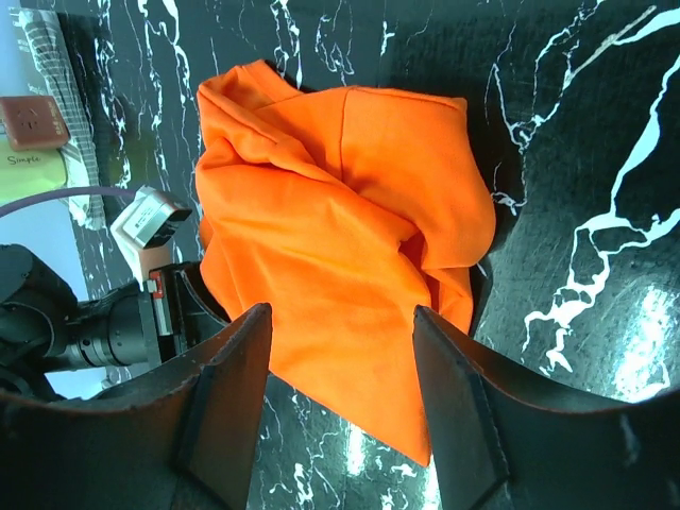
How far off is the spot at [366, 409] from whoever took this picture? Round it.
From the look of it, the spot at [366, 409] is 27 cm from the camera.

Which is farther from the spot the photo was taken from, the spot at [504, 67] or the spot at [12, 140]?
Of the spot at [504, 67] and the spot at [12, 140], the one with the larger depth is the spot at [12, 140].

From where this photo was taken, how far away is the spot at [241, 107]? Round it.
The scene depth at the spot at [241, 107] is 27 cm.

What's the distance from my viewpoint to the spot at [418, 417]? Round it.
The estimated depth of the spot at [418, 417] from the camera is 25 cm.

distance from camera to the spot at [287, 469]? Round it.
From the lens, the spot at [287, 469] is about 42 cm away.

Guess how far the spot at [531, 183] is from the lens. Round it.
In this image, the depth of the spot at [531, 183] is roughly 19 cm.

